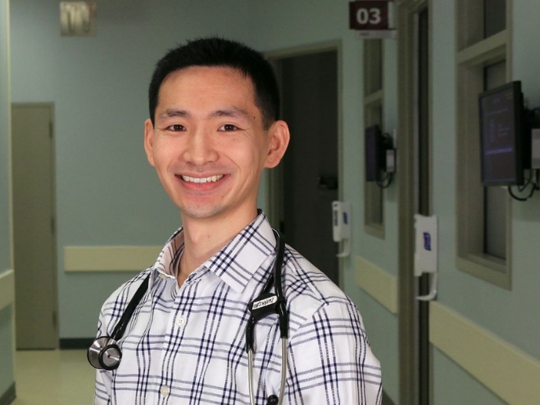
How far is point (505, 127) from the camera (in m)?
2.785
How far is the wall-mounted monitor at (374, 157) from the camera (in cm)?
509.4
